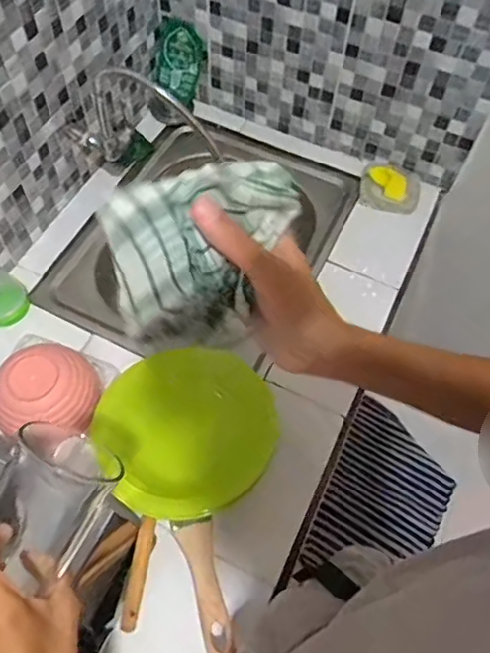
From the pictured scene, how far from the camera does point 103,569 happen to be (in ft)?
2.072

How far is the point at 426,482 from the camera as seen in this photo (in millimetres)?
858

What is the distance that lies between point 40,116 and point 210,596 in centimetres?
69.6

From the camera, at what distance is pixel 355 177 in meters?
1.024

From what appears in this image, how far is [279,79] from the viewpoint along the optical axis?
3.227 feet

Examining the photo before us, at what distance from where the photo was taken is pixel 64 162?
0.911 metres

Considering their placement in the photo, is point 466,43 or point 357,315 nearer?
point 466,43

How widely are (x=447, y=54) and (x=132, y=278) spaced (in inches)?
28.64

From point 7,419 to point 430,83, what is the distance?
78.7 cm

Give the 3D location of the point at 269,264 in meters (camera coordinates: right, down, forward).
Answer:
(0.015, -0.038, 0.336)

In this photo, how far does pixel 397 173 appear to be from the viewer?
0.980 meters

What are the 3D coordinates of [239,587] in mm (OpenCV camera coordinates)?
(-8, 320, 690)

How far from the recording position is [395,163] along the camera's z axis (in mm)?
1023

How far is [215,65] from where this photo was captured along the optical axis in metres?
1.023

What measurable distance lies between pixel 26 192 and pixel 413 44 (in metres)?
0.629

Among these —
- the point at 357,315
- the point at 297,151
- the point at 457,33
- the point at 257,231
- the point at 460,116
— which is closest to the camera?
the point at 257,231

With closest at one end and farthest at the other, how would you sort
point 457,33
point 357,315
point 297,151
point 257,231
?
point 257,231 → point 457,33 → point 357,315 → point 297,151

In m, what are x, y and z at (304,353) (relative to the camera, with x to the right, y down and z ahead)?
(0.039, 0.017, 0.368)

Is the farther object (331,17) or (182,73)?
(182,73)

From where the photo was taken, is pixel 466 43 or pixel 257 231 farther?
pixel 466 43

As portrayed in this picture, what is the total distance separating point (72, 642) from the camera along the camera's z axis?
345 millimetres

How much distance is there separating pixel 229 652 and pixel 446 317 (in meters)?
0.875
